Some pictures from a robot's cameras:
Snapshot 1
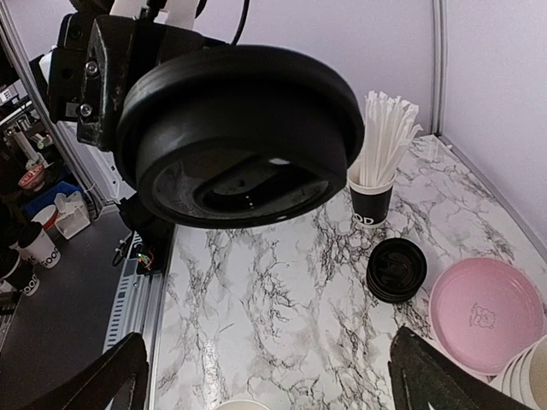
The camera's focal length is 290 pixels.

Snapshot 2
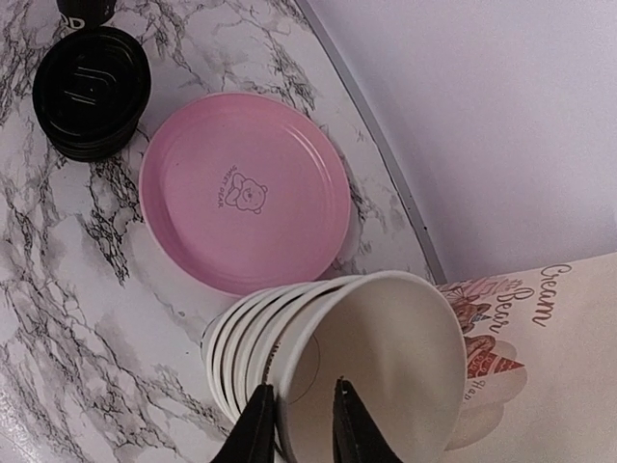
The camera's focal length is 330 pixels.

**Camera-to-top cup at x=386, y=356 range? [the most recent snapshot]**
I'd estimate 0.146 m.

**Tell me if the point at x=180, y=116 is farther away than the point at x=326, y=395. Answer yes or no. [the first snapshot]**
No

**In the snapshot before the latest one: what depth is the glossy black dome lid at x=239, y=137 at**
Roughly 0.069 m.

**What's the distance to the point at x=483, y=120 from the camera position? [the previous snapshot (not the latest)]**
It's about 0.531 m away.

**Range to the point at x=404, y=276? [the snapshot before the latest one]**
Roughly 0.398 m from the viewpoint.

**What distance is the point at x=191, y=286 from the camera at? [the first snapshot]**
The depth is 0.524 m.

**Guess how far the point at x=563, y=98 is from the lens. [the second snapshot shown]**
Roughly 0.223 m from the viewpoint.

